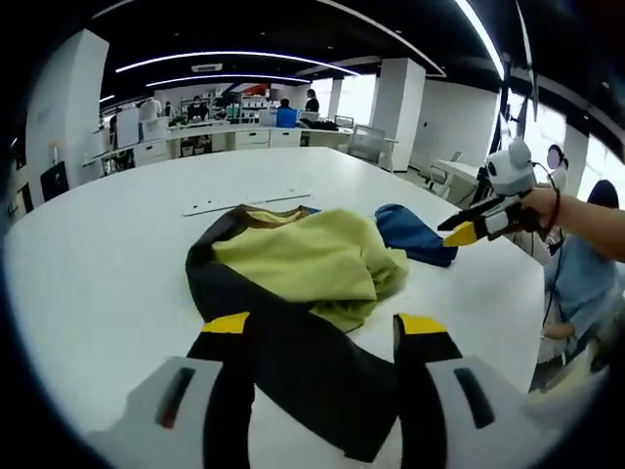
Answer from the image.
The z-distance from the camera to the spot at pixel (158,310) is 172 mm.
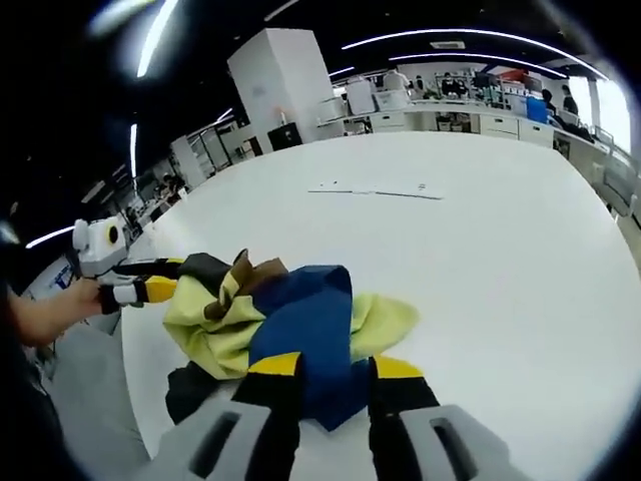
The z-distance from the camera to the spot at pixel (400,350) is 161 mm.
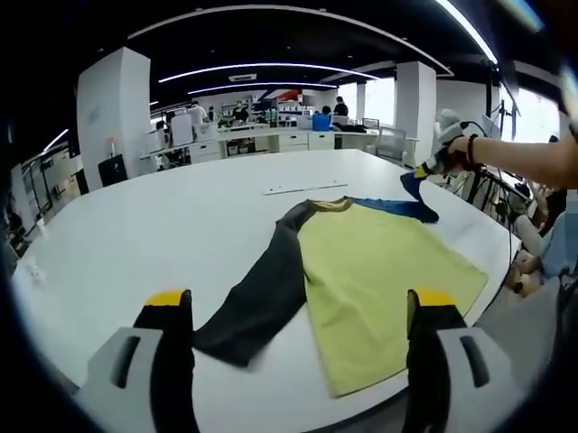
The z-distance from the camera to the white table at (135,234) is 421 mm.
